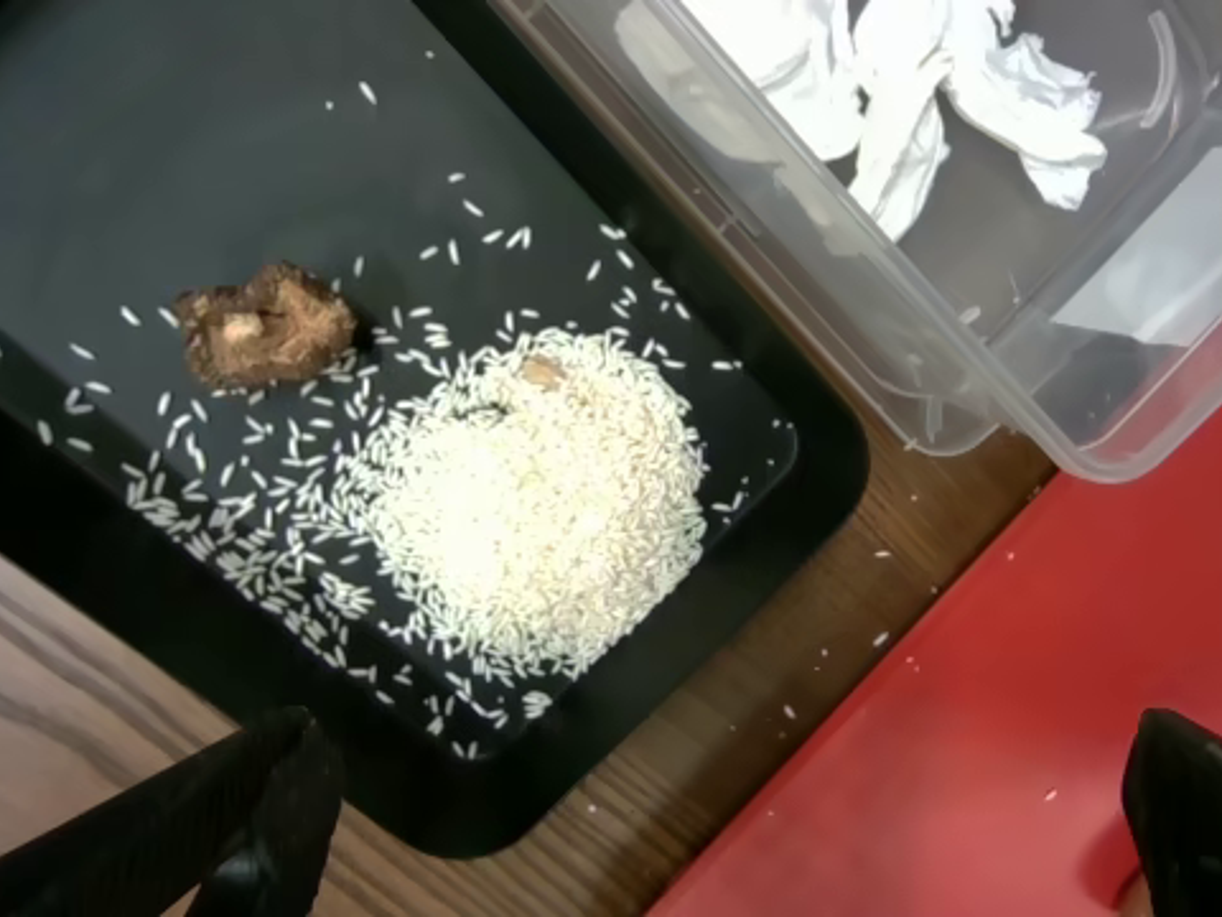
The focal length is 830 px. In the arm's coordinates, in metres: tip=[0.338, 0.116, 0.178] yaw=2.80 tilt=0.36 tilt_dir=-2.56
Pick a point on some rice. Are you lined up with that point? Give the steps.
Rice: at (540, 497)
Where the gripper would land: (603, 469)
Error right in the image ≈ -0.021 m
Error up in the image ≈ -0.009 m
Image right, in the arm's axes = (cos(yaw), sin(yaw)) = (cos(2.80), sin(2.80)) = (-0.942, 0.335)
Image up, in the arm's axes = (-sin(yaw), cos(yaw)) = (-0.335, -0.942)
Move = error right × image right + error up × image up = -0.021 × (-0.942, 0.335) + (-0.009) × (-0.335, -0.942) = (0.023, 0.001) m
Goal = tip + move = (0.338, 0.116) + (0.023, 0.001) = (0.361, 0.117) m
Length of the move = √(0.023² + 0.001²) = 0.023 m
Lined up (within 0.02 m)? 0.023 ≥ 0.02, so no
